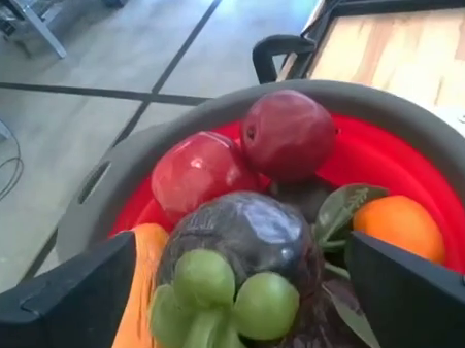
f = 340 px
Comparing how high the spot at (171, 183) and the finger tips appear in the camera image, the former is higher.
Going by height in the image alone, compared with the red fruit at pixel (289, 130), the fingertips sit lower.
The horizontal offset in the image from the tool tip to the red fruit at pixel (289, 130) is 2.1 cm to the right.
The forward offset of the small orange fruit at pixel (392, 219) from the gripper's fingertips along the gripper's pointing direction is 2.1 cm.
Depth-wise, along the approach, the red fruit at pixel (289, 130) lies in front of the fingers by 5.0 cm.
